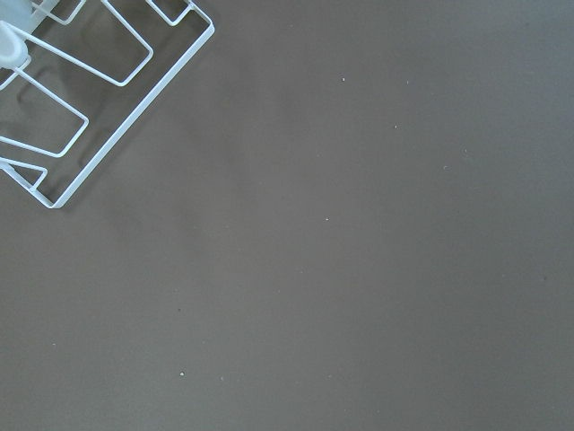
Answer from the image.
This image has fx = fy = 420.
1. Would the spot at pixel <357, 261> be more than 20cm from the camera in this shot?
yes
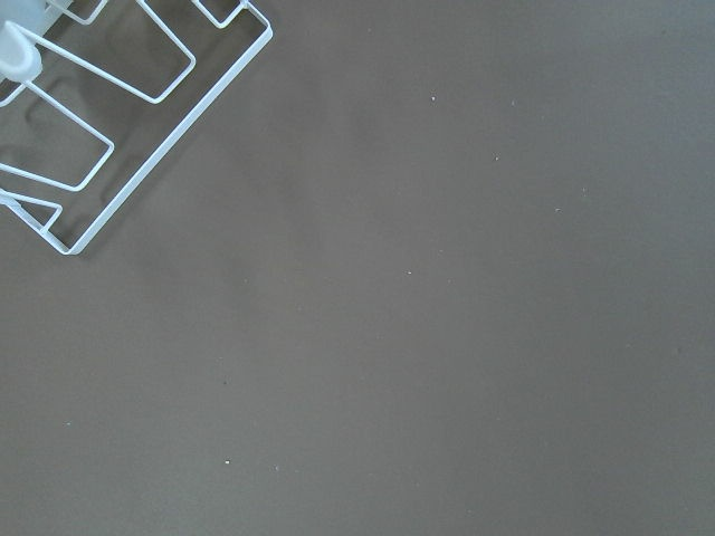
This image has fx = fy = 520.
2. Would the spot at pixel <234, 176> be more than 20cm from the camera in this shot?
yes
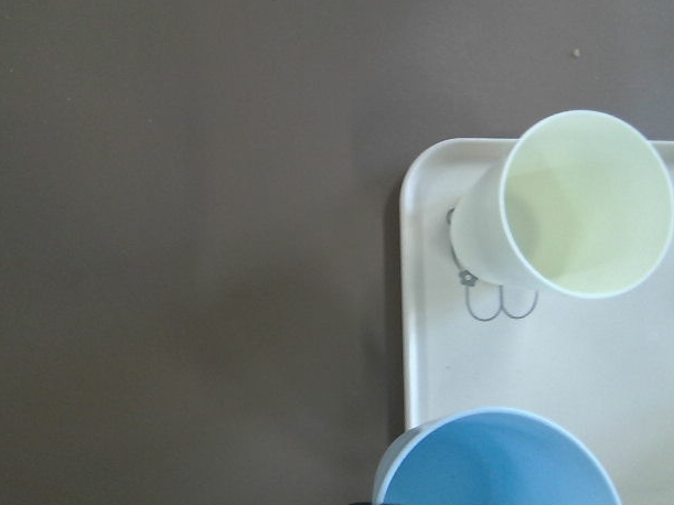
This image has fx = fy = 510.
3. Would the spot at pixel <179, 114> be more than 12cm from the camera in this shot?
yes
